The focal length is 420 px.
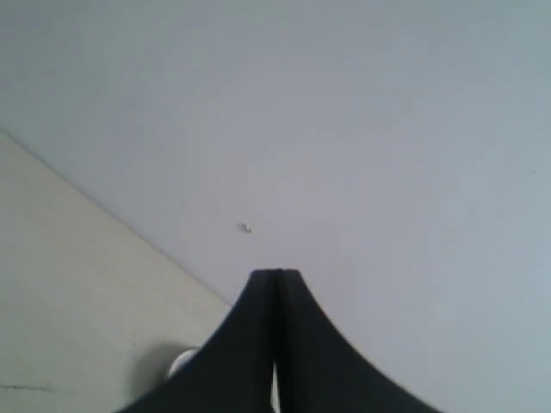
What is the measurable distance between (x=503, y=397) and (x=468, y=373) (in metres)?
0.10

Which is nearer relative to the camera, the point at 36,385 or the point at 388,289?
the point at 36,385

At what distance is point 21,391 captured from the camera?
0.34 metres

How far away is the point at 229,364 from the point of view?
71mm

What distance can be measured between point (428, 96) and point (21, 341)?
59.7 centimetres

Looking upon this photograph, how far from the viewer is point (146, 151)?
0.64 metres

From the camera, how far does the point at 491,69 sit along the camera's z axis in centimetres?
64.2

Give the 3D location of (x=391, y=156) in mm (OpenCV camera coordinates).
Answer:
(186, -50, 675)

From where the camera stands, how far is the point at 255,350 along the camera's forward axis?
0.08 metres

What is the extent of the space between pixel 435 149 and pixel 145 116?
0.45 meters

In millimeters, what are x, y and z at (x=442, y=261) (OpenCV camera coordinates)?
(294, 128, 742)

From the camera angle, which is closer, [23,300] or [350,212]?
[23,300]

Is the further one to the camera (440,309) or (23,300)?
(440,309)

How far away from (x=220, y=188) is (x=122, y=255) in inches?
6.85

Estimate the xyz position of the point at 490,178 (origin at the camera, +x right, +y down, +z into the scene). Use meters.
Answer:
(0.354, -0.015, 0.699)

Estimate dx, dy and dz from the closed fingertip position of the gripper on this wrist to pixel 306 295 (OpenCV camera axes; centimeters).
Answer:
(0.6, -0.7, -2.0)

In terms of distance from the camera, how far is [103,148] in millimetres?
637

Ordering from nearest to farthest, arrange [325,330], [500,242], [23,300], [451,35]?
[325,330] < [23,300] < [451,35] < [500,242]

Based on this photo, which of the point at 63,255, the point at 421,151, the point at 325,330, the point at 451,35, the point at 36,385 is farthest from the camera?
the point at 421,151

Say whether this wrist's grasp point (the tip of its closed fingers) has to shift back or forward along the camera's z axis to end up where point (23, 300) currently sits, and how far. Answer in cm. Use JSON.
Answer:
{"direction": "forward", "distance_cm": 28.9}

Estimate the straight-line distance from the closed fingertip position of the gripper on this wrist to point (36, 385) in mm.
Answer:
328

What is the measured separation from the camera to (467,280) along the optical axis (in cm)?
75.8

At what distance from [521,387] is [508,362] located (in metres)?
0.07

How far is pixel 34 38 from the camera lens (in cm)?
58.3

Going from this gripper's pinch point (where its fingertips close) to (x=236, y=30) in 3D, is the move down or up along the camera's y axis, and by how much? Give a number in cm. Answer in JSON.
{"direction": "up", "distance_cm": 25.3}

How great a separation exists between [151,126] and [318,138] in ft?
0.83

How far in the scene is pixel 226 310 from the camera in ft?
2.34
